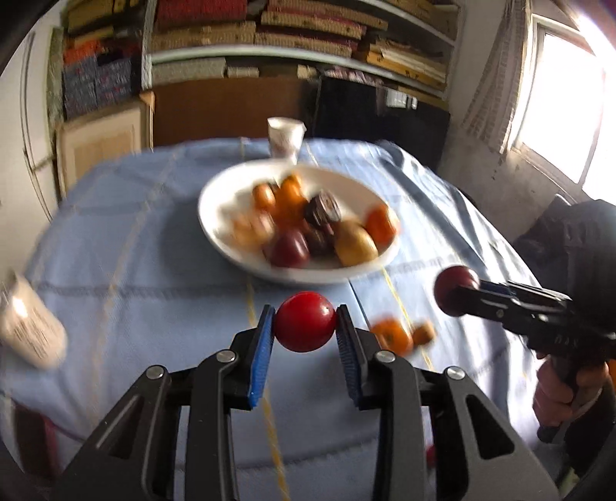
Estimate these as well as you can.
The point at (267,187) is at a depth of 29.2 centimetres.
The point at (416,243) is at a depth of 33.2 centimetres.
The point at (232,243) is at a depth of 24.6 centimetres.
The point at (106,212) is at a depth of 27.8 centimetres.
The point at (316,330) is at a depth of 11.2 centimetres.
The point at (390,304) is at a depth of 24.3 centimetres.
